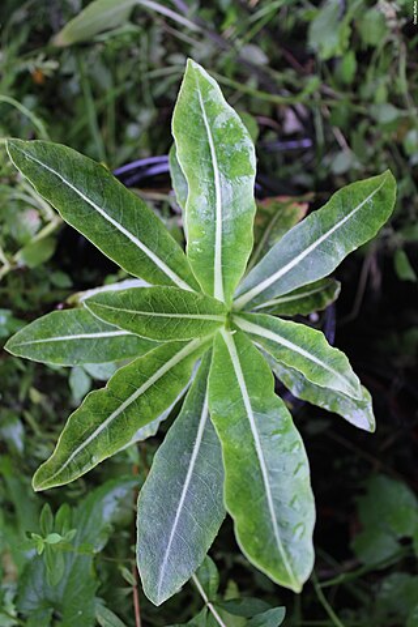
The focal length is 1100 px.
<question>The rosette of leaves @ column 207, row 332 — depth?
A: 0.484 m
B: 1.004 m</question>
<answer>A: 0.484 m</answer>
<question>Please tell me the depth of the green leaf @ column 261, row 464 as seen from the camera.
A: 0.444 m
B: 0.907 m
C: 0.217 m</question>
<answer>A: 0.444 m</answer>
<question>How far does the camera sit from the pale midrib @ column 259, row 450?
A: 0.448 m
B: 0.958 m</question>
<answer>A: 0.448 m</answer>
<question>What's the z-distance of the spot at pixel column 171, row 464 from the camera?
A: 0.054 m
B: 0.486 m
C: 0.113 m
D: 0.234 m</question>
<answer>B: 0.486 m</answer>
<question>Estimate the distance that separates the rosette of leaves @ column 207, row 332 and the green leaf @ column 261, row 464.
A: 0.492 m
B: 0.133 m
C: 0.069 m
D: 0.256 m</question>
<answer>C: 0.069 m</answer>
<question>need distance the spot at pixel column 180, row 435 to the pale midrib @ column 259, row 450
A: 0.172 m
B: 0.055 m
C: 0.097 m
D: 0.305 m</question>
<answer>B: 0.055 m</answer>
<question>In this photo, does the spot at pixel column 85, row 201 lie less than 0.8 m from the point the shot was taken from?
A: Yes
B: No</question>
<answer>A: Yes</answer>
